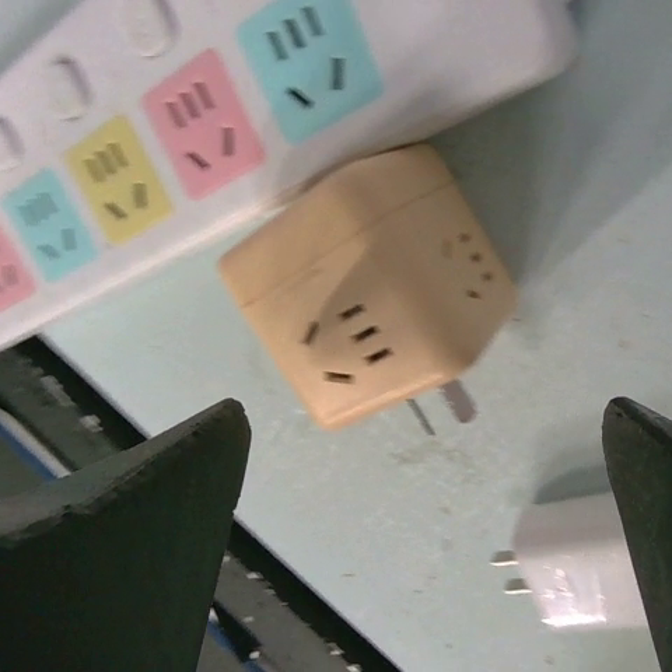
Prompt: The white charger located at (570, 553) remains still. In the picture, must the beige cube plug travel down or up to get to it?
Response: down

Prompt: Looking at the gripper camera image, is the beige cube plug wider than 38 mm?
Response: yes

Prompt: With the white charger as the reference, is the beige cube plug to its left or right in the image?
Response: left

